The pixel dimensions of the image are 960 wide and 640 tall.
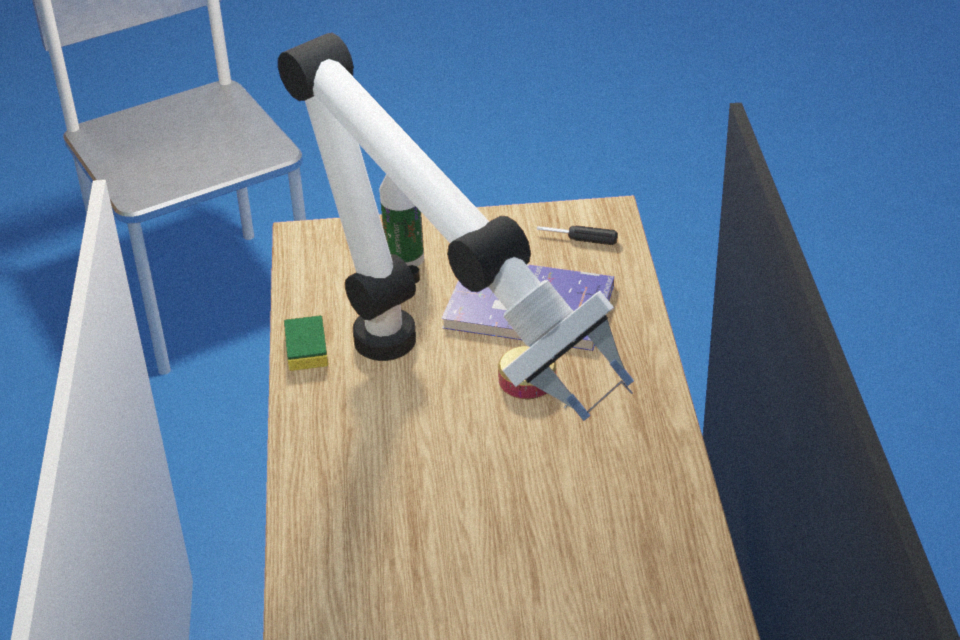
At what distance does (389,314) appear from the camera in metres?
2.327

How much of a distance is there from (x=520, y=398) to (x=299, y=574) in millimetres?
433

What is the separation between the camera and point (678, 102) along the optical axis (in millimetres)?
4529

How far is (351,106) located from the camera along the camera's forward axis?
2.106 metres

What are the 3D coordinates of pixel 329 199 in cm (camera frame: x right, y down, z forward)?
(-40.0, -32.0, 420.9)

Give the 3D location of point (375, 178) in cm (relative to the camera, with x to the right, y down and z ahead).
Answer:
(-28.2, -38.2, 427.9)

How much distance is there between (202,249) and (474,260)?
2.224 meters

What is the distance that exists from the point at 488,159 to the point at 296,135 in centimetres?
55.8

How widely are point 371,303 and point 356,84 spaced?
329mm

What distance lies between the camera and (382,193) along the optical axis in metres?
2.453

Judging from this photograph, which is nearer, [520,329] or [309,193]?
[520,329]

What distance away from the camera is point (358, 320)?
2.379 metres

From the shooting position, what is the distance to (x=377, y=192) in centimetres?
422.8

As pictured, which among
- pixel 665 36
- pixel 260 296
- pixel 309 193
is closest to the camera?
pixel 260 296

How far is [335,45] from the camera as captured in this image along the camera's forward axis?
7.108 feet

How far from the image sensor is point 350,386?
2318 mm

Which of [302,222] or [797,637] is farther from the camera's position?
[302,222]
